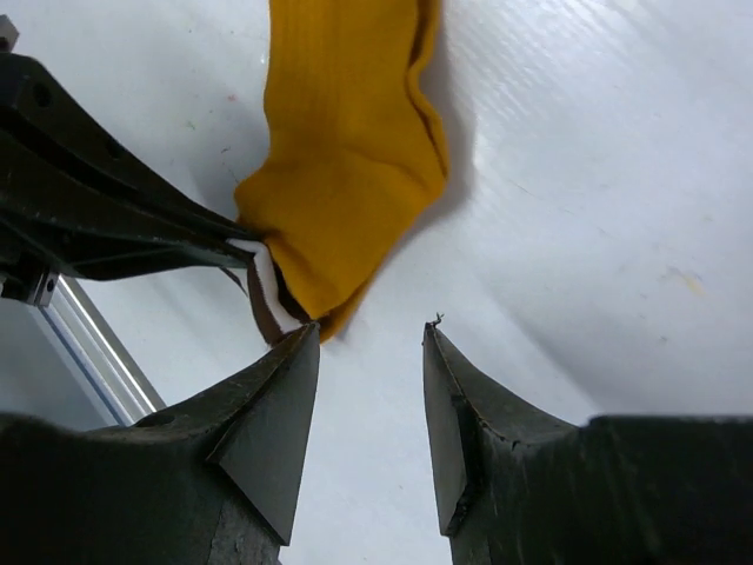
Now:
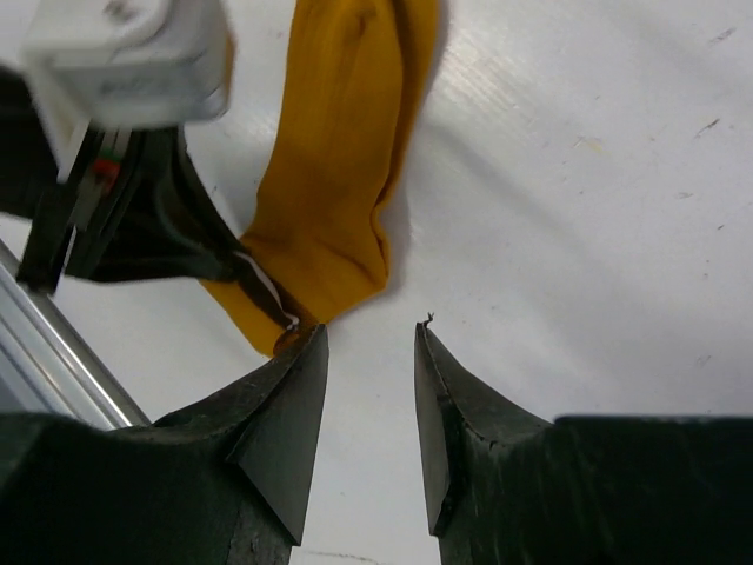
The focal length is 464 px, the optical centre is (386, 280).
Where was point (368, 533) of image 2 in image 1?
out of view
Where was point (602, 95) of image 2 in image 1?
[718, 216]
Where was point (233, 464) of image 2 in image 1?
on the gripper
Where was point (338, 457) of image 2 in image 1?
[358, 523]
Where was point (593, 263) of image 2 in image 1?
hidden
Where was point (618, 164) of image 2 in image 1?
[725, 313]
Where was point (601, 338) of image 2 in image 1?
hidden
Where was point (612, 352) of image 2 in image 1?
hidden
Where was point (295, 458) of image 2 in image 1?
on the gripper
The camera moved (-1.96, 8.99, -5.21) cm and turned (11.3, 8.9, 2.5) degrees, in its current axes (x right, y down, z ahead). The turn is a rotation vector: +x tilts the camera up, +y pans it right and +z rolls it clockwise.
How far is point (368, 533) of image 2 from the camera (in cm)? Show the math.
Same point in image 1: out of view, so can't triangulate
Estimated depth ≈ 29.3 cm
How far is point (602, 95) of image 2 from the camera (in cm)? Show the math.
Same point in image 1: (718, 216)
Lens distortion: small
Corrected for the turn = (718, 216) rotated by (-11.3, -8.9, -2.5) degrees = (616, 298)
Parallax in y = 298 - 95 = 203 px
Pixels from centre = 298 - 280 = 18 px
Depth = (focal length * move down - pixels from centre * move ahead) / parallax = (464 * 8.99 - 18 * (-5.21)) / 203 = (4171.36 - (-93.78)) / 203 = 4265.14 / 203 = 21.0 cm
